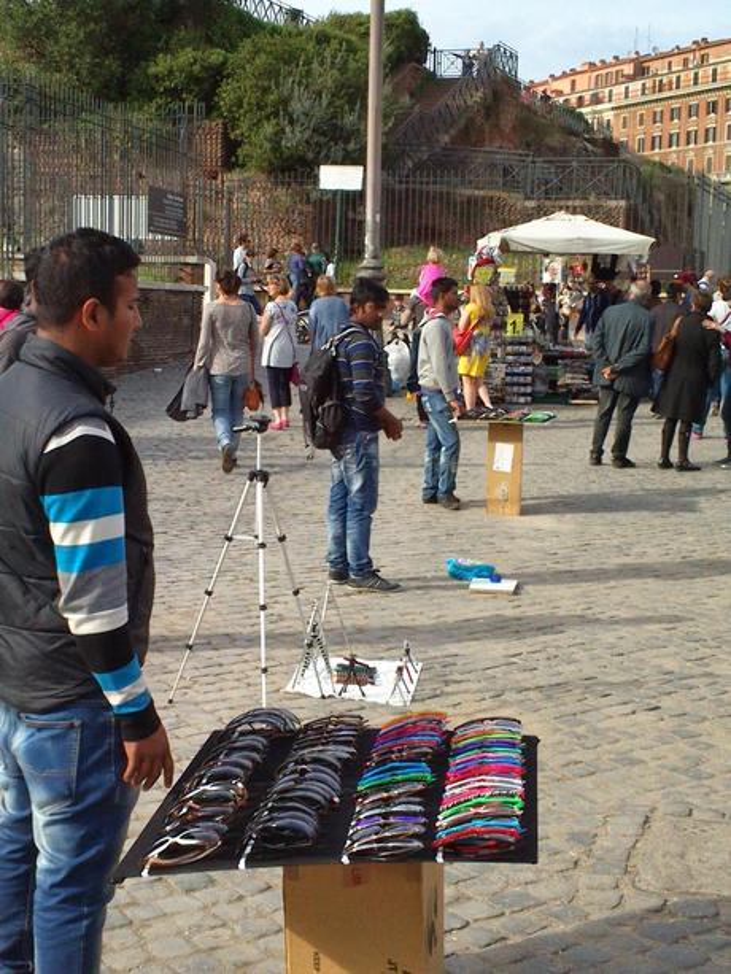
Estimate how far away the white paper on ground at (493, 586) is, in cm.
896.9
